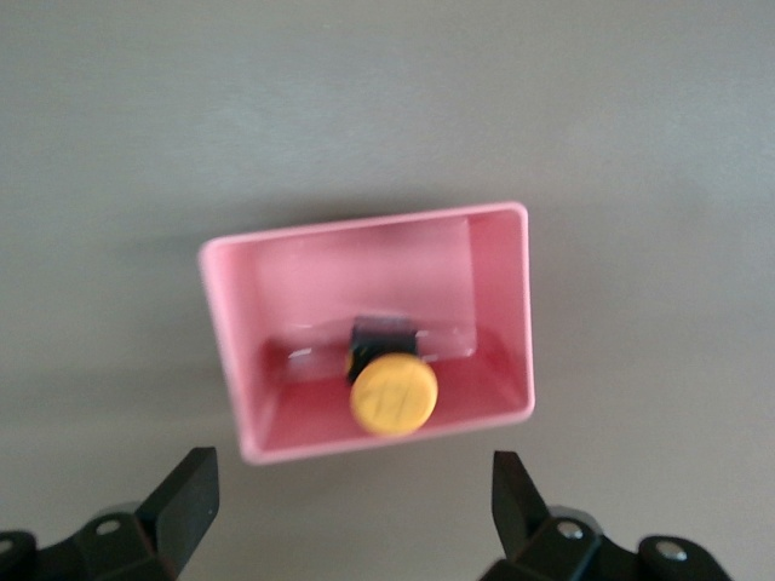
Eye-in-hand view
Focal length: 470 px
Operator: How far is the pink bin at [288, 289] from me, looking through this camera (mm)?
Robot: That's 277mm.
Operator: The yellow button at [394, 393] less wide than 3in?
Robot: yes
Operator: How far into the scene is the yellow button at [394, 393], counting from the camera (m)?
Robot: 0.214m, roughly.
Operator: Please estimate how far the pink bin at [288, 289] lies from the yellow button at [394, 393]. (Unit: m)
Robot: Around 0.100m, point to point.
